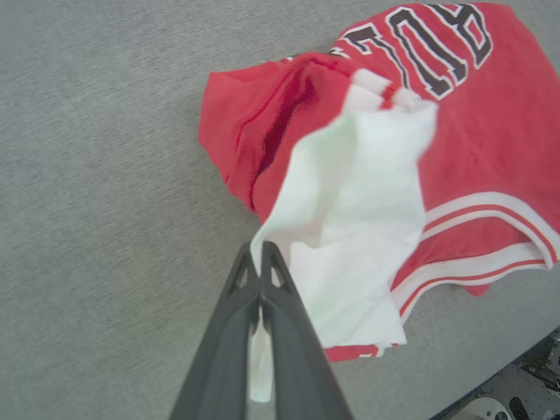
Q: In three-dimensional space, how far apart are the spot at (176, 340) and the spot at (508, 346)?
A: 256 mm
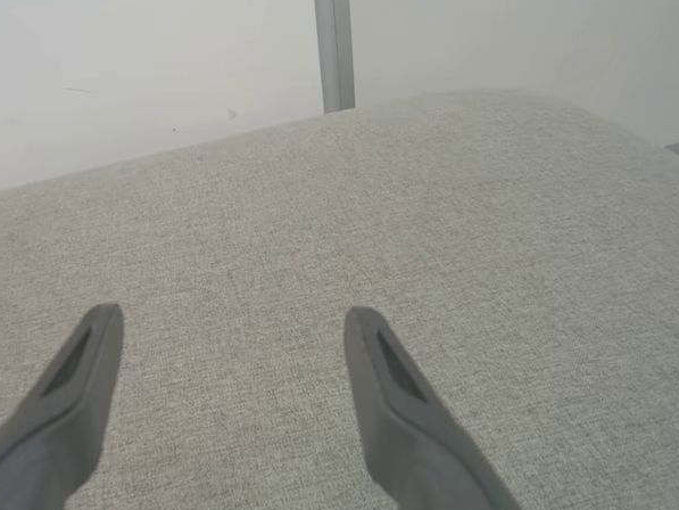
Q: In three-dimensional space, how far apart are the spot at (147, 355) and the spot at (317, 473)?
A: 86 mm
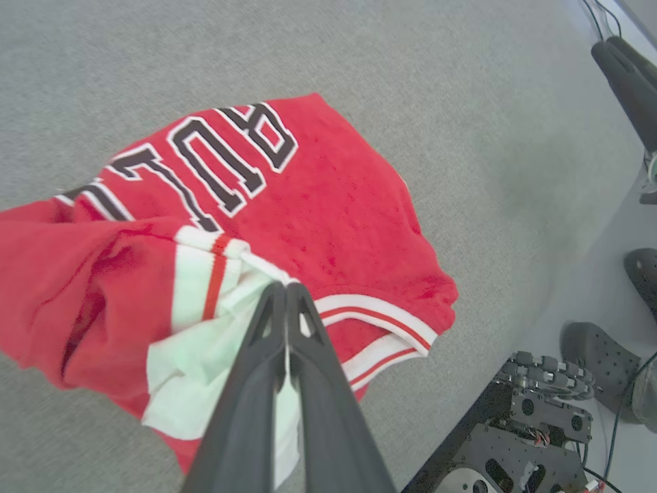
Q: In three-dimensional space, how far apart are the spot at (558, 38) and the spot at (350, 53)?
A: 313 mm
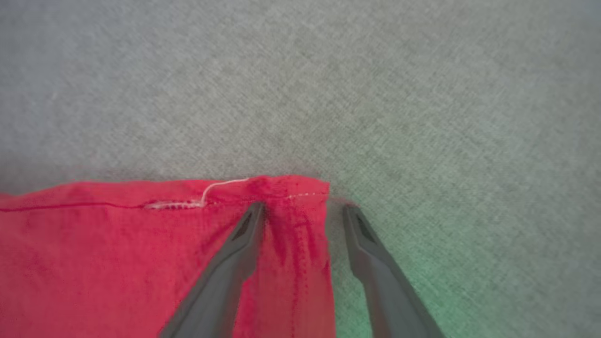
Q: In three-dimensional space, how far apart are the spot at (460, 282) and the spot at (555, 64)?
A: 115 mm
